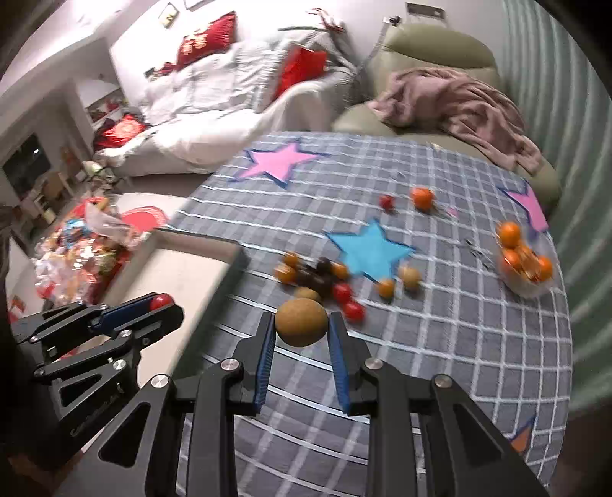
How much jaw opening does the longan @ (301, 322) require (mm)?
~25 mm.
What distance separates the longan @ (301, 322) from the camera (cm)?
~11 cm.
